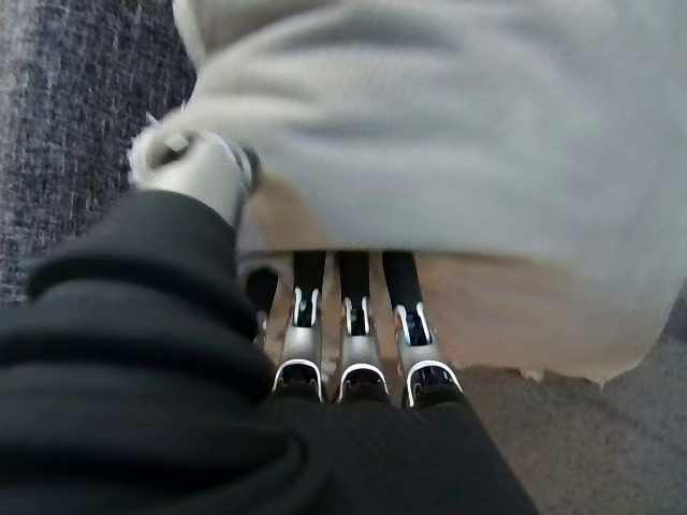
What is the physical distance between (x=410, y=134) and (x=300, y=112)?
0.046 metres

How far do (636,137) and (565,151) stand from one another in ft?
0.135

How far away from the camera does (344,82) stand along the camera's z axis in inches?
5.01

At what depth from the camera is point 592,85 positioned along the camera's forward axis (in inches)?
5.93

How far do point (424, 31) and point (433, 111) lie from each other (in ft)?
0.093

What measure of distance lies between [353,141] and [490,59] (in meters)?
0.065

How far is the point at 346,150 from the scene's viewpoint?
0.428ft

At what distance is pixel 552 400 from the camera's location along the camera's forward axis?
0.346 m

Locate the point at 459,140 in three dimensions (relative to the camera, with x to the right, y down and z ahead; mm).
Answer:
(59, -40, 142)

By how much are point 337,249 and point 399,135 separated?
2.06 inches

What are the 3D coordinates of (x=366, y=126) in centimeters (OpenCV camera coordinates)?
(1.9, -4.3, 13.1)

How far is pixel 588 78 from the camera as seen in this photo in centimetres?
14.9

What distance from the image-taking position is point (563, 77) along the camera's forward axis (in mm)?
147

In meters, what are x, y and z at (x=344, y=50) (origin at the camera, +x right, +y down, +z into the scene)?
(0.010, -0.069, 0.127)

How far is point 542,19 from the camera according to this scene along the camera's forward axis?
135 millimetres

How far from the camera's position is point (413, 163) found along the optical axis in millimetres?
138

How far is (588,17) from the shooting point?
136 mm

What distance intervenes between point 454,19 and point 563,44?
0.167 feet
